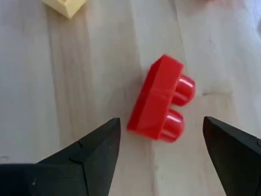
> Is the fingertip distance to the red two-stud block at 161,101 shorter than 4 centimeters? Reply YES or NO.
YES.
